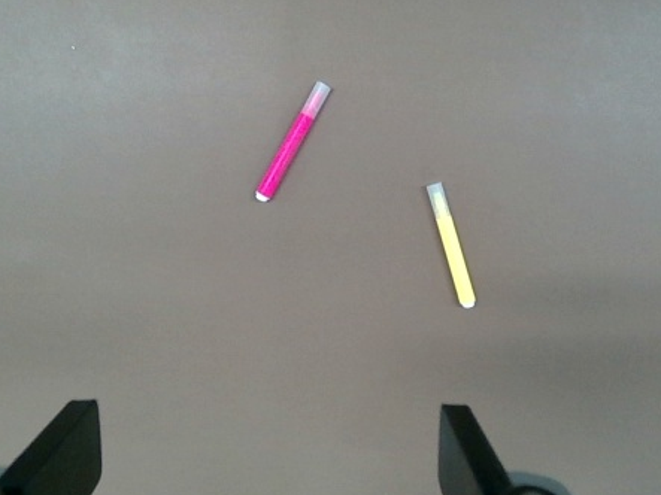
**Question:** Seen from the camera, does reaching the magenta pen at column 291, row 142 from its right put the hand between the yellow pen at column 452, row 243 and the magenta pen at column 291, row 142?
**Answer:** yes

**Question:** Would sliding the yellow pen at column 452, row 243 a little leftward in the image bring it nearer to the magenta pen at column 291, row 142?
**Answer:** yes

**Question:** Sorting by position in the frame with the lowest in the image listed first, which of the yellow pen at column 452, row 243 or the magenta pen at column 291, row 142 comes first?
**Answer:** the yellow pen

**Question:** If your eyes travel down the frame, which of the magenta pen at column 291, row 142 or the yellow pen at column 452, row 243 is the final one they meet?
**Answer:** the yellow pen

